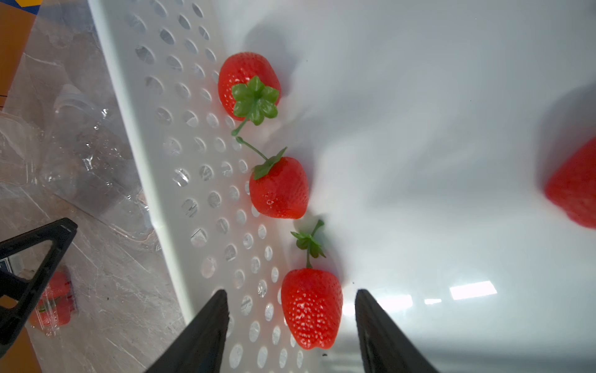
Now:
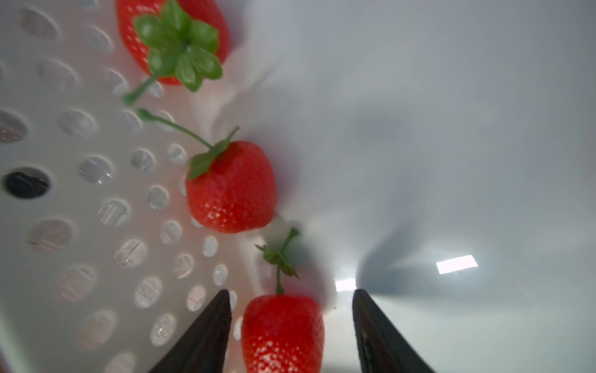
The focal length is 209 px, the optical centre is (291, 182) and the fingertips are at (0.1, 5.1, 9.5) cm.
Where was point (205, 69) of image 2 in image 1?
[267, 112]
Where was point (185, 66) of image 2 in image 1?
[254, 110]
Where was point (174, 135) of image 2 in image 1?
[241, 153]
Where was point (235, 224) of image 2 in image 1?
[282, 212]
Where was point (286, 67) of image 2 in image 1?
[319, 106]
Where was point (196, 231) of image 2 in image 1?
[253, 217]
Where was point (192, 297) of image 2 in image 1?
[253, 263]
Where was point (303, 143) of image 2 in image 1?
[328, 157]
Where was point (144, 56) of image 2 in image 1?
[232, 105]
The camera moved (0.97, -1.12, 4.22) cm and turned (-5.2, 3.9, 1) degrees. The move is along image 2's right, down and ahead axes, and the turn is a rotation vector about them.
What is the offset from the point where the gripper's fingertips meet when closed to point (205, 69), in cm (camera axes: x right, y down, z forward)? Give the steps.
Match in image 1: (267, 112)
Lens distortion: small
With the camera's turn undone = (267, 112) rotated by (5.2, -3.9, -1) degrees = (250, 90)
Disparity in x = 250 - 205 = 45 px
Pixels from centre = 250 - 291 = -41 px
Depth = (focal length × move right - pixels from centre × move ahead) / disparity = (209 × 0.97 - (-41) × 4.22) / 45 = (202.73 - (-173.02)) / 45 = 375.75 / 45 = 8.3 cm
Right of the camera ≈ -3.4 cm
Down from the camera ≈ -4.2 cm
Offset = (right, down, depth) - fingertips = (-3.4, -4.2, 8.3) - (0.1, 5.1, 9.5) = (-3.5, -9.3, -1.2) cm
Between the fingers? no
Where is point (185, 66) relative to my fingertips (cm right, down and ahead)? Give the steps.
Match in image 1: (254, 110)
Lens distortion: small
With the camera's turn undone = (254, 110) rotated by (5.2, -3.9, -1) degrees = (236, 88)
Disparity in x = 236 - 185 = 51 px
Pixels from centre = 236 - 291 = -55 px
Depth = (focal length × move right - pixels from centre × move ahead) / disparity = (209 × 0.97 - (-55) × 4.22) / 51 = (202.73 - (-232.1)) / 51 = 434.83 / 51 = 8.5 cm
Right of the camera ≈ -4.4 cm
Down from the camera ≈ -4.4 cm
Offset = (right, down, depth) - fingertips = (-4.4, -4.4, 8.5) - (0.1, 5.1, 9.5) = (-4.5, -9.5, -1.0) cm
Between the fingers? no
